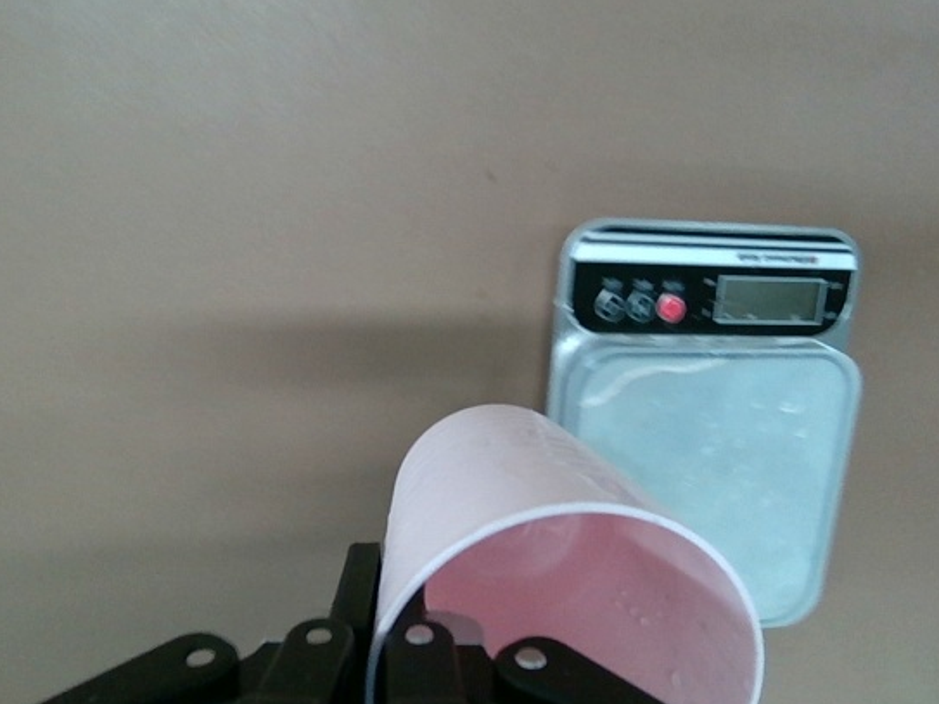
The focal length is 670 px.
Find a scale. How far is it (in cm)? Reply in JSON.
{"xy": [704, 372], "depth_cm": 29.6}
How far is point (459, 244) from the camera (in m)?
0.300
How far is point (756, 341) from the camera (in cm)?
30.9
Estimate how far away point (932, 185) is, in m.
0.329
